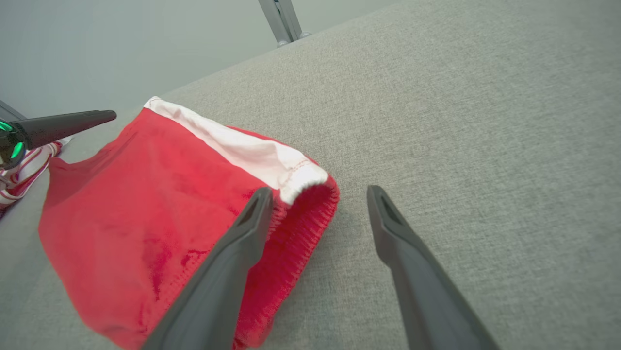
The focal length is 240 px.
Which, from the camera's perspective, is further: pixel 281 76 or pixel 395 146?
pixel 281 76

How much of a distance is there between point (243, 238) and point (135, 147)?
24.3 cm

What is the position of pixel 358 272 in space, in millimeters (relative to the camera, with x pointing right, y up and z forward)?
(25, -52, 126)

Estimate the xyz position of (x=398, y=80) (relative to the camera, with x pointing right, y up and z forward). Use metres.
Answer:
(0.073, 0.077, 0.197)

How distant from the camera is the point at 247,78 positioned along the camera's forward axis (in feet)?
0.969

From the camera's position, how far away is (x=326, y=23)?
63.7cm

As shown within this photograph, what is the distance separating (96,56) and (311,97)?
0.824m

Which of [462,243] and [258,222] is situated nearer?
[258,222]

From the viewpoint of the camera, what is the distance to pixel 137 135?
0.867 feet

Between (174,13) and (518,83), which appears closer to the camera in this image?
(518,83)

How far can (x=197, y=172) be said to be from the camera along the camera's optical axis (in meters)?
0.182

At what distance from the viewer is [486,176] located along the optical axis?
13.0 centimetres

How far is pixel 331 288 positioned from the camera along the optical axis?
126 millimetres

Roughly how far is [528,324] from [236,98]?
0.288m

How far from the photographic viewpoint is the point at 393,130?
0.551 ft

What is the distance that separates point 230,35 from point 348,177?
673 mm

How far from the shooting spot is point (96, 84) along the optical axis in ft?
2.438

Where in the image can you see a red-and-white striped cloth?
(26, 169)
